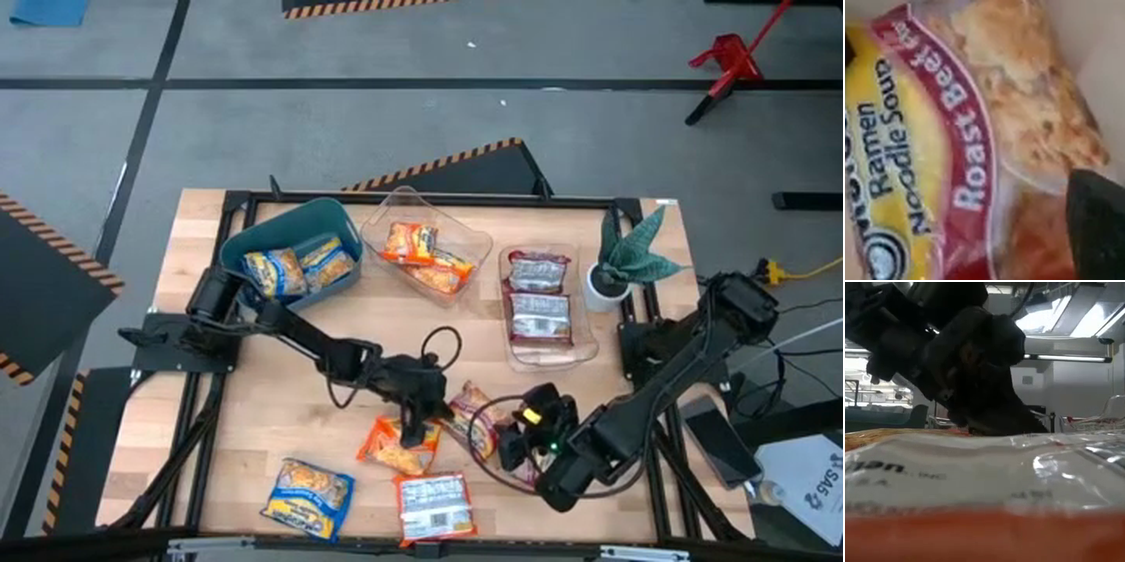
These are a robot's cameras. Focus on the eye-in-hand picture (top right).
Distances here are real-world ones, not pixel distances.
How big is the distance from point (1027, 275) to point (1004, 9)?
0.283 ft

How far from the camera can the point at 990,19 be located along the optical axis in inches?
7.33

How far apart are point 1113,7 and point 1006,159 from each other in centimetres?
8.1

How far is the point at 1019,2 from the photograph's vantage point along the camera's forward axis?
0.185m

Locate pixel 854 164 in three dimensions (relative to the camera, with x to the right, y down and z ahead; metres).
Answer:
(-0.046, 0.009, 0.188)

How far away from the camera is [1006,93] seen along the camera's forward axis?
18.0 centimetres

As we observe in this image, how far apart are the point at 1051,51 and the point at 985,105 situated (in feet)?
0.090

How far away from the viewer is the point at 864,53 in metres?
0.199

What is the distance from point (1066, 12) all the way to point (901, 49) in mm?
70

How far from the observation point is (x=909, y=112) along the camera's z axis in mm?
188

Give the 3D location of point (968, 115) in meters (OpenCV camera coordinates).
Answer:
(-0.006, -0.008, 0.182)

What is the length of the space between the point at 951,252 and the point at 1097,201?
9.1 centimetres

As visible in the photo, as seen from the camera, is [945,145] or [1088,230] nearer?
[1088,230]

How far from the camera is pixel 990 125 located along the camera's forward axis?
180mm

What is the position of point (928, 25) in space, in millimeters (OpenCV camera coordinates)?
(-21, -41, 194)

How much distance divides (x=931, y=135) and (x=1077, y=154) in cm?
4.6

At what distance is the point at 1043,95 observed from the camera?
17.8cm

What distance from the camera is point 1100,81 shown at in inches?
8.41

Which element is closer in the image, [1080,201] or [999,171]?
[1080,201]

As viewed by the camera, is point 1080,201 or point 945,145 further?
point 945,145

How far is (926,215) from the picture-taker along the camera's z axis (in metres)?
0.180
